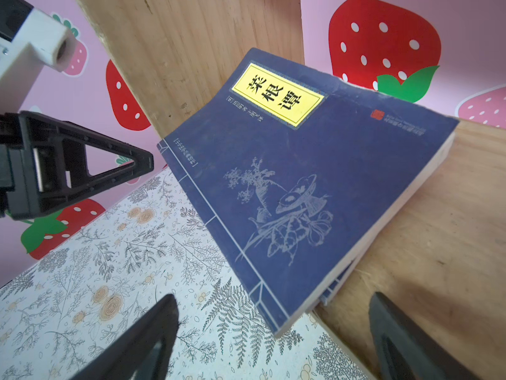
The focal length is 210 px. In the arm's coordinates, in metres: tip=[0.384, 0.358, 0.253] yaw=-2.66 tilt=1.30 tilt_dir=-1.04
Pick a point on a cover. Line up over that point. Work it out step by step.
Cover: pixel (292, 161)
Where the gripper would land: (271, 308)
Offset right in the image ≈ 0.017 m
Offset up in the image ≈ 0.077 m
Image right, in the arm's axes = (cos(yaw), sin(yaw)) = (cos(-2.66), sin(-2.66)) = (-0.886, -0.463)
Image up, in the arm's axes = (-sin(yaw), cos(yaw)) = (0.463, -0.886)
Move = offset right × image right + offset up × image up = 0.017 × (-0.886, -0.463) + 0.077 × (0.463, -0.886) = (0.021, -0.076) m
Target = tip + move = (0.384, 0.358) + (0.021, -0.076) = (0.405, 0.282) m
Distance to move = √(0.021² + (-0.076)²) = 0.079 m
Lined up to begin with (within 0.02 m)? 0.079 ≥ 0.02, so no
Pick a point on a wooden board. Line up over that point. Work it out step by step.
Wooden board: pixel (176, 45)
Where the gripper would land: (271, 308)
Offset right in the image ≈ -0.068 m
Offset up in the image ≈ 0.176 m
Image right, in the arm's axes = (cos(yaw), sin(yaw)) = (cos(-2.66), sin(-2.66)) = (-0.886, -0.463)
Image up, in the arm's axes = (-sin(yaw), cos(yaw)) = (0.463, -0.886)
Move = offset right × image right + offset up × image up = -0.068 × (-0.886, -0.463) + 0.176 × (0.463, -0.886) = (0.142, -0.124) m
Target = tip + move = (0.384, 0.358) + (0.142, -0.124) = (0.526, 0.234) m
Distance to move = √(0.142² + (-0.124)²) = 0.189 m
Lined up to begin with (within 0.02 m)? 0.189 ≥ 0.02, so no
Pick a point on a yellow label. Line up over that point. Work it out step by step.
Yellow label: pixel (273, 92)
Where the gripper would land: (271, 308)
Offset right in the image ≈ 0.010 m
Offset up in the image ≈ 0.139 m
Image right, in the arm's axes = (cos(yaw), sin(yaw)) = (cos(-2.66), sin(-2.66)) = (-0.886, -0.463)
Image up, in the arm's axes = (-sin(yaw), cos(yaw)) = (0.463, -0.886)
Move = offset right × image right + offset up × image up = 0.010 × (-0.886, -0.463) + 0.139 × (0.463, -0.886) = (0.055, -0.128) m
Target = tip + move = (0.384, 0.358) + (0.055, -0.128) = (0.439, 0.230) m
Distance to move = √(0.055² + (-0.128)²) = 0.139 m
Lined up to begin with (within 0.02 m)? 0.139 ≥ 0.02, so no
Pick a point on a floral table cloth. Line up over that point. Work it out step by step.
Floral table cloth: pixel (147, 252)
Where the gripper would land: (271, 308)
Offset right in the image ≈ -0.289 m
Offset up in the image ≈ 0.196 m
Image right, in the arm's axes = (cos(yaw), sin(yaw)) = (cos(-2.66), sin(-2.66)) = (-0.886, -0.463)
Image up, in the arm's axes = (-sin(yaw), cos(yaw)) = (0.463, -0.886)
Move = offset right × image right + offset up × image up = -0.289 × (-0.886, -0.463) + 0.196 × (0.463, -0.886) = (0.347, -0.040) m
Target = tip + move = (0.384, 0.358) + (0.347, -0.040) = (0.731, 0.318) m
Distance to move = √(0.347² + (-0.040)²) = 0.349 m
Lined up to begin with (within 0.02 m)? 0.349 ≥ 0.02, so no
